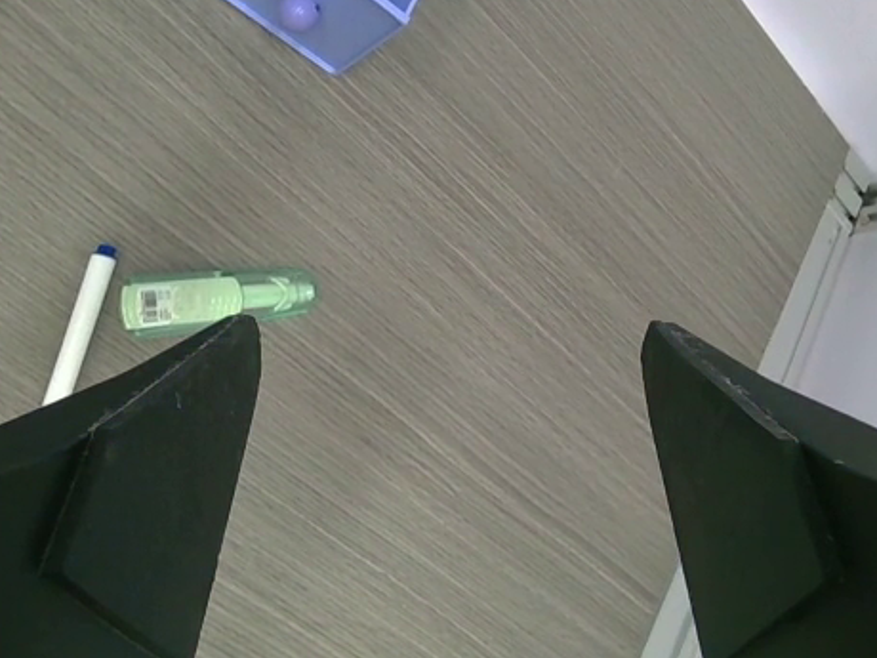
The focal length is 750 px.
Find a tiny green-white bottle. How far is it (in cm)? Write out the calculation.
Position in the image: (174, 304)
Endpoints: (120, 308), (314, 297)
Apparent size = √((314 − 120)² + (308 − 297)²) = 194 px
True size ≈ 8.4 cm
Distance = focal length × true size ÷ apparent size = 750 × 8.4 ÷ 194 = 32.5 cm
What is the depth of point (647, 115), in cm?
50.0
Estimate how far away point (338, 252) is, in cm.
37.2
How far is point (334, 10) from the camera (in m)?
0.334
